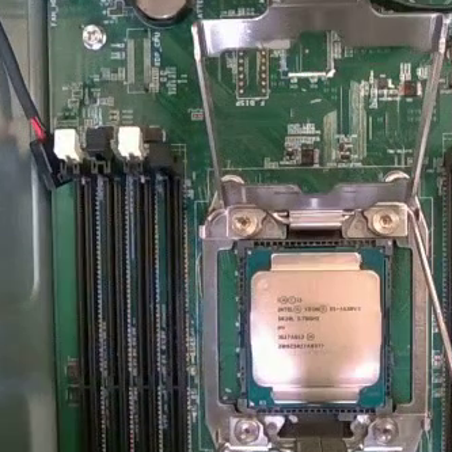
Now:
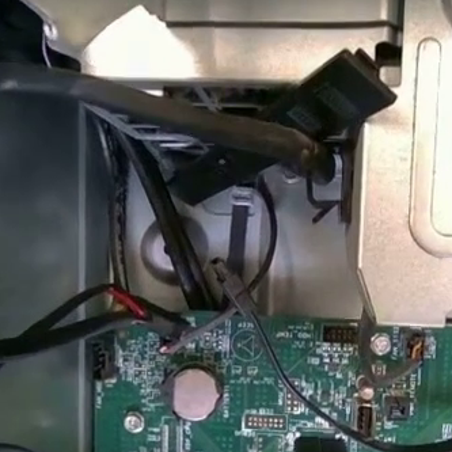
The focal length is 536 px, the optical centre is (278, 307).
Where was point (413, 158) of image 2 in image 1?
out of view
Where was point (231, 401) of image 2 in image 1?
[205, 2]
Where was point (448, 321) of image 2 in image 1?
out of view
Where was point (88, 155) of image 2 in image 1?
out of view
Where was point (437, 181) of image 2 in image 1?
out of view
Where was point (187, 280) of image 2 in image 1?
out of view
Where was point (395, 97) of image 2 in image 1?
out of view
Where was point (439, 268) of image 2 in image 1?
out of view
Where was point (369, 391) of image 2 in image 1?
out of view
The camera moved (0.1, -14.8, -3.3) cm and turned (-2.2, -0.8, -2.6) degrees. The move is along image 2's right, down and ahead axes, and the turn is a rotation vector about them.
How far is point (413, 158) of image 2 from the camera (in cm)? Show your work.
Match in image 1: out of view, so can't triangulate
Estimated depth ≈ 11.8 cm
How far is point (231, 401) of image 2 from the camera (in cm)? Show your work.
Match in image 1: (205, 2)
Lens distortion: small
With the camera's turn undone = (205, 2) rotated by (2.2, 0.8, 2.6) degrees = (226, -28)
Disparity in y = -28 − 401 = -429 px
Pixels from centre = -28 − 307 = -335 px
Depth = (focal length × move down − pixels from centre × move ahead) / disparity = (536 × (-14.8) − (-335) × (-3.3)) / (-429) = (-7932.8 − 1105.5) / (-429) = -9038.3 / (-429) = 21.1 cm
